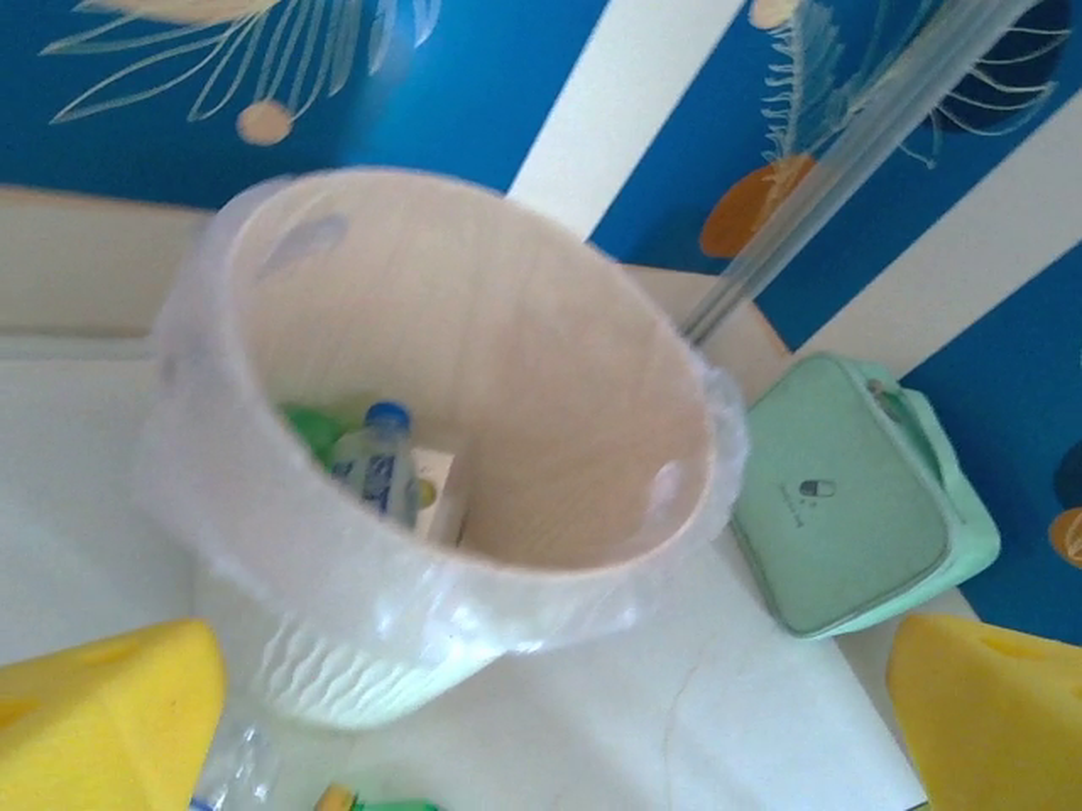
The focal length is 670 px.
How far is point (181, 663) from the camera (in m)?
0.085
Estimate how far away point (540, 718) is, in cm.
53.6
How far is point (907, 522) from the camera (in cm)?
61.2
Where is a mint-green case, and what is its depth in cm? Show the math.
Pixel: (863, 522)
Edges: (783, 378), (904, 608)
Span in the image = sqrt((904 - 783)**2 + (608 - 378)**2) = 260 px
Physical span ~ 25.8 cm
Depth = focal length * physical span / span in the image = 670 * 25.8 / 260 = 66.5 cm
